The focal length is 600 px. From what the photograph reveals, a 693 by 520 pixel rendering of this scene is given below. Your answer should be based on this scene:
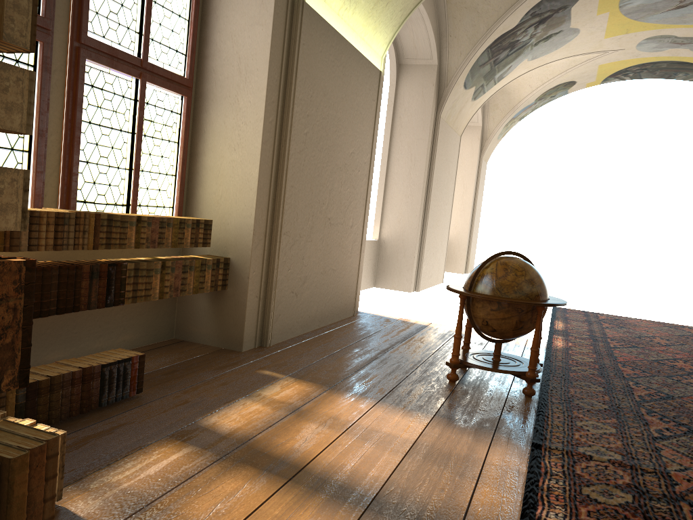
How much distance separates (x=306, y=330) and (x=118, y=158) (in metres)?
3.45

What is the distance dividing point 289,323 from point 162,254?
1833 mm

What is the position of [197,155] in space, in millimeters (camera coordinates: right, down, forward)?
(-1682, -1313, 6761)

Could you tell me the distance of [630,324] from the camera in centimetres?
1244

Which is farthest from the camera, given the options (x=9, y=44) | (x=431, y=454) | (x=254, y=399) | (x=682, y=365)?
(x=682, y=365)

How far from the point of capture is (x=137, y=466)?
3620mm

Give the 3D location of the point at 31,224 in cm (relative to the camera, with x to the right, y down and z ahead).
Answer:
(-216, -33, 412)

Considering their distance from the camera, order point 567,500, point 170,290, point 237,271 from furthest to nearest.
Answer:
1. point 237,271
2. point 170,290
3. point 567,500

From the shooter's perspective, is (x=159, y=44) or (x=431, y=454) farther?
(x=159, y=44)

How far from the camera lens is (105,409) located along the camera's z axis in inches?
177

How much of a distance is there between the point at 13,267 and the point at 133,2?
13.1ft

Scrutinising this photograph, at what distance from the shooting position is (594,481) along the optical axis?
4.08 metres

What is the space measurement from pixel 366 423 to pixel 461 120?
12830 millimetres

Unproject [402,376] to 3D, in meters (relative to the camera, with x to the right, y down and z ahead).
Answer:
(0.60, 1.11, 6.40)

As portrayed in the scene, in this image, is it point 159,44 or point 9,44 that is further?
point 159,44

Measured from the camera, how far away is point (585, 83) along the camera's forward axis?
20950 mm

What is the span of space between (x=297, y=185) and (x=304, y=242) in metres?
0.81

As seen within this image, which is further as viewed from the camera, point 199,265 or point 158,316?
point 158,316

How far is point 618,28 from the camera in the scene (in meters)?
15.8

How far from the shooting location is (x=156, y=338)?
669 centimetres

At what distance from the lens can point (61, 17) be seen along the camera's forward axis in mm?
4927

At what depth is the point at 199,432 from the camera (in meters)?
4.25

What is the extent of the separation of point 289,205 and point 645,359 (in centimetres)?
570
